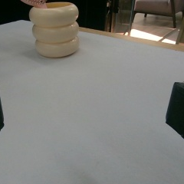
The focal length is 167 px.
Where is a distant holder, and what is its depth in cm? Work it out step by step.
Position in the image: (57, 28)
Endpoints: (32, 29), (78, 29)
Apparent size = 78 - 32 = 46 px
Actual size ≈ 9.7 cm
Distance = focal length × actual size / apparent size = 167 × 9.7 / 46 = 35.2 cm
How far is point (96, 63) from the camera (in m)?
0.334
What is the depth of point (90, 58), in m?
0.356
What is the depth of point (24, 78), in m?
0.301
